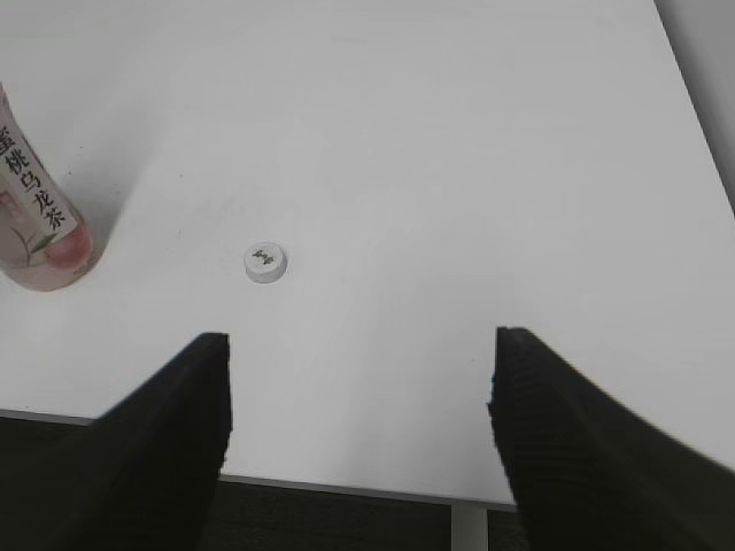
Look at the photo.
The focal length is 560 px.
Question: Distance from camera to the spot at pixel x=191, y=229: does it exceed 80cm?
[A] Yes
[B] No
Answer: B

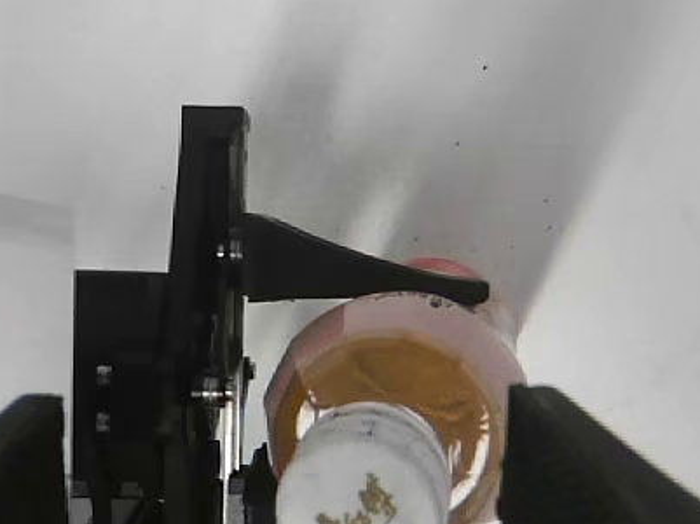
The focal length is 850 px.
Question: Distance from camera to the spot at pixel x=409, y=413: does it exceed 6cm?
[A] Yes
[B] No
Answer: A

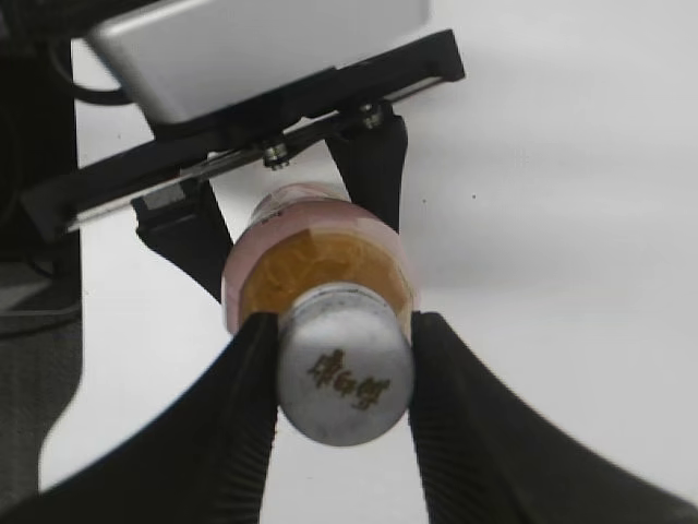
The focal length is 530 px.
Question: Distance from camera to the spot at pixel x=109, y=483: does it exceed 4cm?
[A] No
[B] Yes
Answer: B

